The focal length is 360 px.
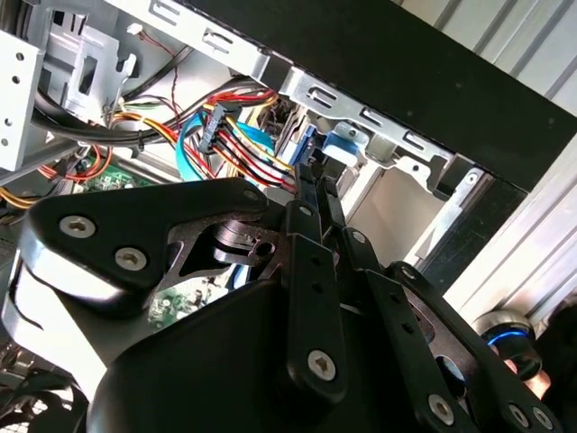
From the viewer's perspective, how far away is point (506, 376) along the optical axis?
0.295 ft

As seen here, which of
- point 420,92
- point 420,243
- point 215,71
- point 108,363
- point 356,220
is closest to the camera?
point 108,363

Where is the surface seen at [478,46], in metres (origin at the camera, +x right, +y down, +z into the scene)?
(0.165, -0.146, 0.305)

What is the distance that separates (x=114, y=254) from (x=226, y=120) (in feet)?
0.36

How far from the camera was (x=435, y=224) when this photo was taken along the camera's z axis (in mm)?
181

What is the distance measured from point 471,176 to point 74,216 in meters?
0.16

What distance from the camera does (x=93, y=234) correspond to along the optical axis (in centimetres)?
7.1

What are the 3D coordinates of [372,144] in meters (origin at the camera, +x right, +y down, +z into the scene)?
(0.044, -0.036, 0.183)

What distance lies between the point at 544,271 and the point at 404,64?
37.1cm

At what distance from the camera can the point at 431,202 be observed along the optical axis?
0.21 m

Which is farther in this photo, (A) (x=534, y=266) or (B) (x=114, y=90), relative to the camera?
(A) (x=534, y=266)

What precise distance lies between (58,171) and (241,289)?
27.6 cm

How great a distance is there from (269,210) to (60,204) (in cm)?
6.2

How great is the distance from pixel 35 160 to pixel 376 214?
0.27 m

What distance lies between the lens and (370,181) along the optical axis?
347 millimetres

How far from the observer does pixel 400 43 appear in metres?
0.14

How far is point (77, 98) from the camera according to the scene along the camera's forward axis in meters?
0.26

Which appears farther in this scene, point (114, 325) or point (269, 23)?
point (269, 23)

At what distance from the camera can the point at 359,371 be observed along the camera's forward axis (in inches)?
3.00

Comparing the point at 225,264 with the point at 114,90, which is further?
the point at 114,90

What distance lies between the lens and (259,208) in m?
0.11

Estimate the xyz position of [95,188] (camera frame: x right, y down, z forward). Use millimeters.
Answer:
(-183, -26, 338)

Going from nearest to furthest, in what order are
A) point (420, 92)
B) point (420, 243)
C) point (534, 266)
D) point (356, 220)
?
1. point (420, 92)
2. point (420, 243)
3. point (356, 220)
4. point (534, 266)
